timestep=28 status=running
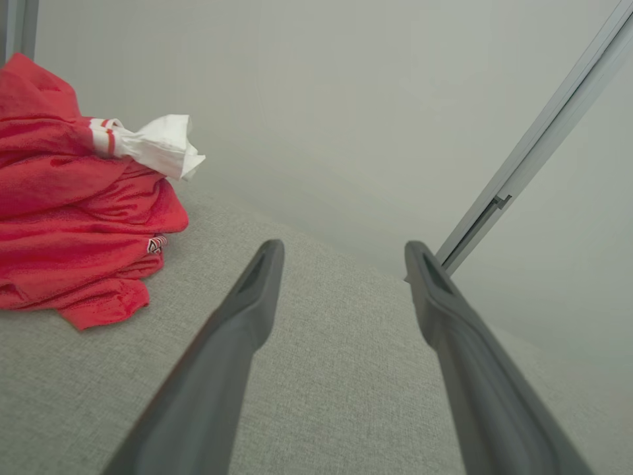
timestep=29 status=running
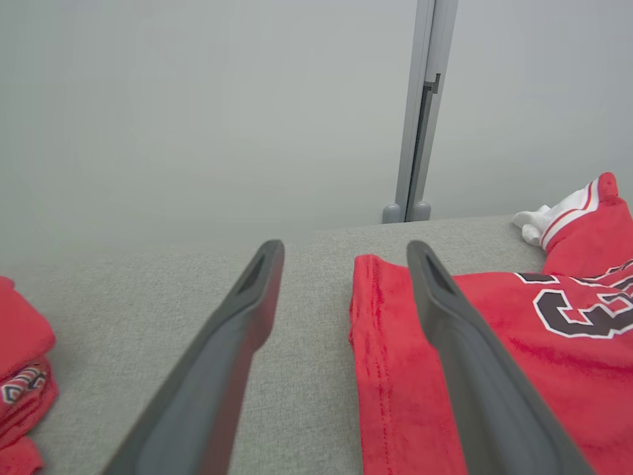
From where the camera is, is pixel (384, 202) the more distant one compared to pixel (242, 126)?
yes
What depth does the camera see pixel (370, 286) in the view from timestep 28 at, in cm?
~40.5 centimeters
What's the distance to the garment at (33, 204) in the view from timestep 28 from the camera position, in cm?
~22.4 centimeters
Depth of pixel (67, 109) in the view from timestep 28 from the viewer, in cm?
~23.5 centimeters
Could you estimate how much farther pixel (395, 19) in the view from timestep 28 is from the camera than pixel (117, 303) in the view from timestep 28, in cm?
~29.9 centimeters
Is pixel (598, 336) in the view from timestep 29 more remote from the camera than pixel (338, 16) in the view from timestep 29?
no
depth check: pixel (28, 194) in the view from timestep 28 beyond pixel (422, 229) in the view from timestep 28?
no
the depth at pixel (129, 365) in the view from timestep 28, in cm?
~22.1 centimeters
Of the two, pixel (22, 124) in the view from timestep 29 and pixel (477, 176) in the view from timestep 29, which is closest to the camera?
pixel (22, 124) in the view from timestep 29
